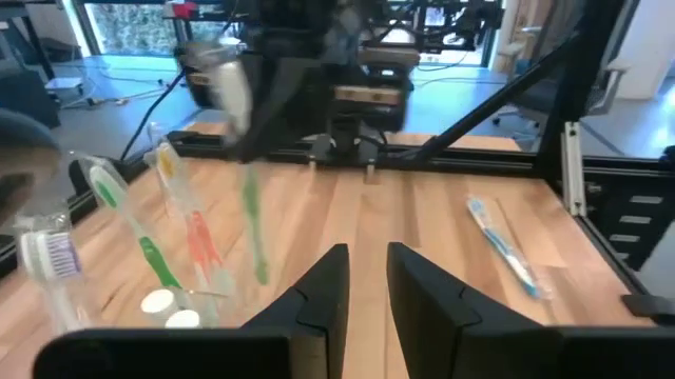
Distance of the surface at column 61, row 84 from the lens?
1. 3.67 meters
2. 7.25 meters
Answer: 1.
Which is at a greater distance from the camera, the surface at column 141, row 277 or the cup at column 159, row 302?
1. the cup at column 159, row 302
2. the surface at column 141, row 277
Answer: 2.
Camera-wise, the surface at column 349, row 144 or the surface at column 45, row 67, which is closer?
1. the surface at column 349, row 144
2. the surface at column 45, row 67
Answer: 1.
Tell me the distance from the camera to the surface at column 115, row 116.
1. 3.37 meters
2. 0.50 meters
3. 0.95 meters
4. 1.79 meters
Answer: 1.
